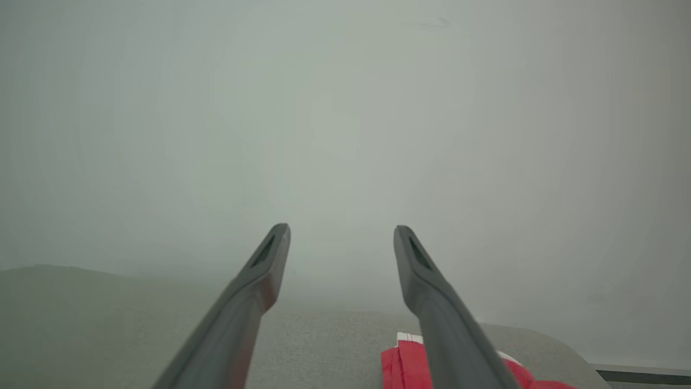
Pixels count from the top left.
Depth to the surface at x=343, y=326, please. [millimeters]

379mm

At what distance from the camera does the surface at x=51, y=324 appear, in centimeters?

36.0cm

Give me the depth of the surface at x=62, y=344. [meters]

0.323m

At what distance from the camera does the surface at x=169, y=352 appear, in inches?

12.3in

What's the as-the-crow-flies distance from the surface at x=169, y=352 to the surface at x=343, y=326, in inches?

8.6in

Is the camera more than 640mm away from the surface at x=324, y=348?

no

